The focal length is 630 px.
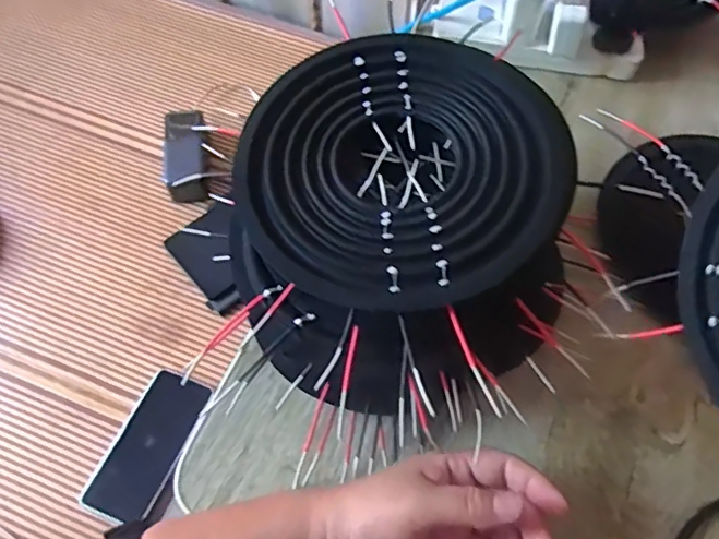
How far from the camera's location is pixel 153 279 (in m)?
0.849

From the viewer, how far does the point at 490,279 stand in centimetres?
31.7

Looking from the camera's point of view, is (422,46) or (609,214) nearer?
(422,46)

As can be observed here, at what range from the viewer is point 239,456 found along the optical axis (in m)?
0.420

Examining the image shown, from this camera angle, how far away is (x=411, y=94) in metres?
0.372

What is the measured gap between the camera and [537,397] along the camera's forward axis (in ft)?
1.416

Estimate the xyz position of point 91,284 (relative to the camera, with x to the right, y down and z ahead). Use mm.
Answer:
(-353, 18, 851)

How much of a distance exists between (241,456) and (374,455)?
0.289 feet

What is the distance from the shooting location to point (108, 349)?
0.805 m

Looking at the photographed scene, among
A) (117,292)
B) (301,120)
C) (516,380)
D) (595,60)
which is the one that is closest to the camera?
(301,120)

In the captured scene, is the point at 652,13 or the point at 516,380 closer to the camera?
the point at 516,380

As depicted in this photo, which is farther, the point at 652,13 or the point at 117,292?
the point at 117,292

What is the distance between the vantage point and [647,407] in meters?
0.429

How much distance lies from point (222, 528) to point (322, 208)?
7.30 inches

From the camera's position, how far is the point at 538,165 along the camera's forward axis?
0.340m

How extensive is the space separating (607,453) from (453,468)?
0.401 ft

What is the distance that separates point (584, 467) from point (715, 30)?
42.4cm

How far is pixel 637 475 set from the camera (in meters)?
0.405

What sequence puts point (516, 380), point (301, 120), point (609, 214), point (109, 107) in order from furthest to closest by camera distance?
point (109, 107)
point (609, 214)
point (516, 380)
point (301, 120)

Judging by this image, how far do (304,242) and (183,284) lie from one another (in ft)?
1.818

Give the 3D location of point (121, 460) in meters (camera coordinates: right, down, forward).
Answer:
(-0.262, 0.211, 0.719)

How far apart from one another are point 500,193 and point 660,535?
239 millimetres

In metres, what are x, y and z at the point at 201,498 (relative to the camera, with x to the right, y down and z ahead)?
(-0.099, 0.143, 0.406)
